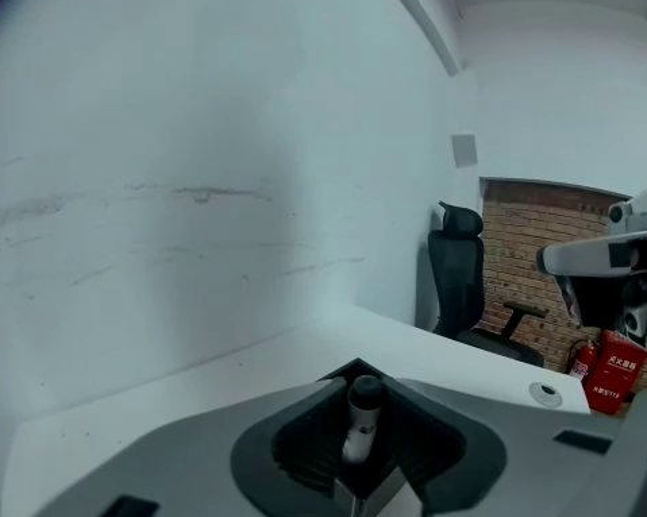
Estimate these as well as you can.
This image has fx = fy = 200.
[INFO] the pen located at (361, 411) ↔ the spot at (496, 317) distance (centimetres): 168
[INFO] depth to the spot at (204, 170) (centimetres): 30
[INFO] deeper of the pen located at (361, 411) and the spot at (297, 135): spot at (297, 135)
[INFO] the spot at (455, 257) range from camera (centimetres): 86
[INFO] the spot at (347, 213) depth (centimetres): 52
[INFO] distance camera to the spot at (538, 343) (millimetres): 903
